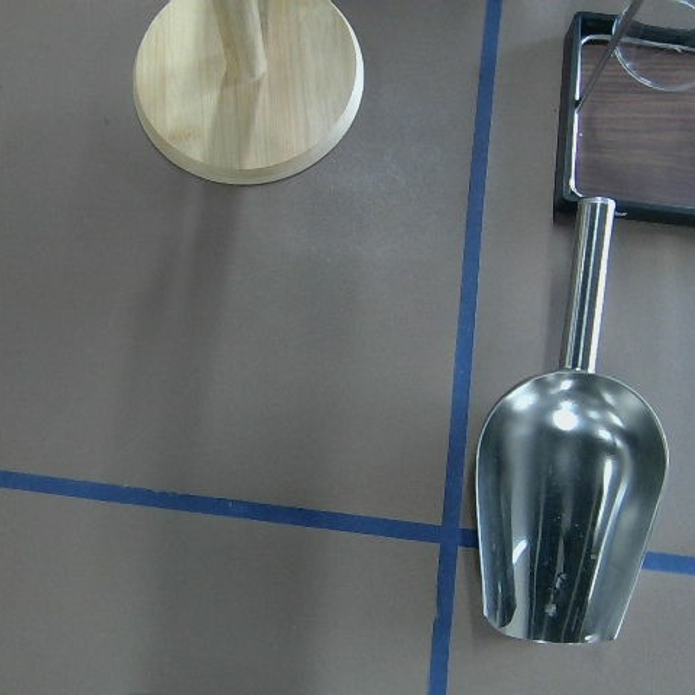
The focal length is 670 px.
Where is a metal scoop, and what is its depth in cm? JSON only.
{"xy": [571, 456], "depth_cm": 35.4}
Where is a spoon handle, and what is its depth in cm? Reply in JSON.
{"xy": [597, 210], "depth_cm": 35.6}
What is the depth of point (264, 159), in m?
0.422
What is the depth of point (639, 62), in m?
0.432
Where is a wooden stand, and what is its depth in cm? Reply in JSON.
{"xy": [249, 86], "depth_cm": 43.1}
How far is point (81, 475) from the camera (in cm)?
39.5
